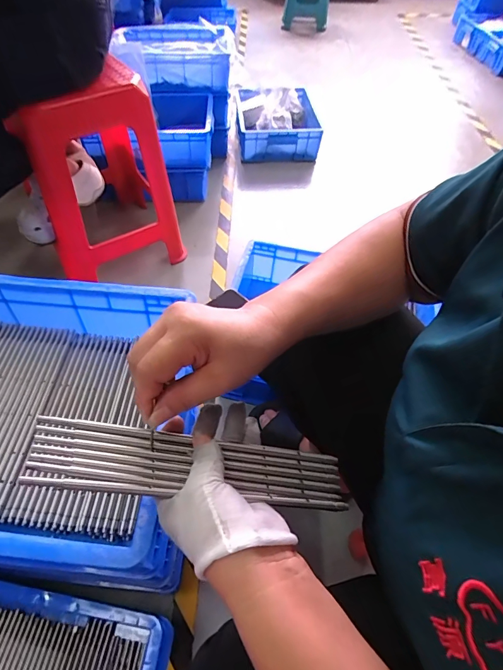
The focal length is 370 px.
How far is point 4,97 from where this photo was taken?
774 mm

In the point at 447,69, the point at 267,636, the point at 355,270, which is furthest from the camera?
the point at 447,69

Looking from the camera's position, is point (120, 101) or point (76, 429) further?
point (120, 101)

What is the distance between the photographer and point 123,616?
393 mm

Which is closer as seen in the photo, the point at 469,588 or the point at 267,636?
the point at 469,588

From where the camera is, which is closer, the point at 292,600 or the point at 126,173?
the point at 292,600

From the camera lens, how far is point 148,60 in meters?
1.26

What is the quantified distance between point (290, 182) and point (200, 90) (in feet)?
1.42

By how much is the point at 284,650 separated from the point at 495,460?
150 mm

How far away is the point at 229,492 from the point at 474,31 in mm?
2808

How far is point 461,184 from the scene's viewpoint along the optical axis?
12.61 inches

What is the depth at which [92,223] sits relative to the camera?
3.820ft

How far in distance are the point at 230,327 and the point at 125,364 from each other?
25.1 cm

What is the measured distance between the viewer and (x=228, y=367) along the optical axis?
26.0 centimetres

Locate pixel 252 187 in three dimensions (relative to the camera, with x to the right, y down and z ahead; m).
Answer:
(-0.021, -0.526, 1.478)

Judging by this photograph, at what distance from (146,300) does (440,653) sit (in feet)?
1.34

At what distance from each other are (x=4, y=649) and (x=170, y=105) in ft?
4.99

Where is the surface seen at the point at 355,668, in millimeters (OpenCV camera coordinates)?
(57, 192, 193)

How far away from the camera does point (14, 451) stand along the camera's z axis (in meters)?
0.37

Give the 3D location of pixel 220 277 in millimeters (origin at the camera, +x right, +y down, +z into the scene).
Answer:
(-106, -150, 1105)

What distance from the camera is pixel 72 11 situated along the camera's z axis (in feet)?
2.27

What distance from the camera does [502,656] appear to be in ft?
0.49

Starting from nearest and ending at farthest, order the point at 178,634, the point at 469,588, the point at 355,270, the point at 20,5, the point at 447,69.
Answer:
the point at 469,588 < the point at 355,270 < the point at 178,634 < the point at 20,5 < the point at 447,69
